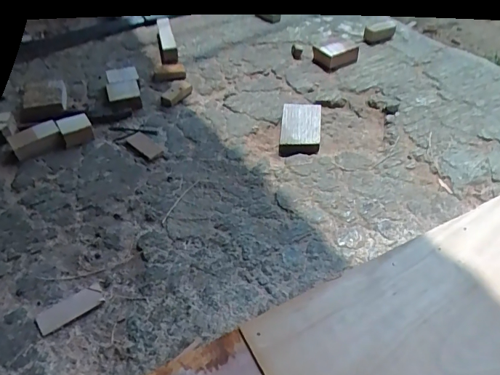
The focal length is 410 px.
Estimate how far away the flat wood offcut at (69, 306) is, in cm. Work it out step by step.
Edge pixels: (38, 327), (102, 290)
True span ≈ 9.3 cm
Span in pixels = √((102 − 38)² + (327 − 290)²) = 74 px
Distance from the camera = focal length × true span / span in pixels = 410 × 9.3 / 74 = 51.5 cm
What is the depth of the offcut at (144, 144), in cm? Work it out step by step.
Edge pixels: (131, 135), (159, 156)
True span ≈ 6.3 cm
Span in pixels = √((159 − 131)² + (156 − 135)²) = 35 px
Distance from the camera = focal length × true span / span in pixels = 410 × 6.3 / 35 = 73.8 cm
